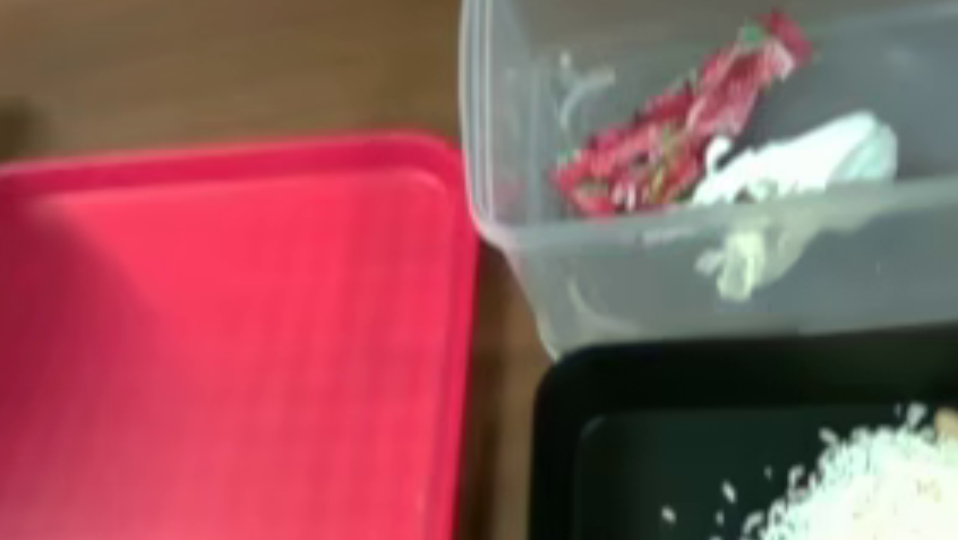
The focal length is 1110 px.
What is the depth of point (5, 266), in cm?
54.9
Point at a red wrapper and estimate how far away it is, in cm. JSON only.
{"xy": [633, 171], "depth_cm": 49.2}
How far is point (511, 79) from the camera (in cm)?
46.2
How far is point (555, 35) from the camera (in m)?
0.53
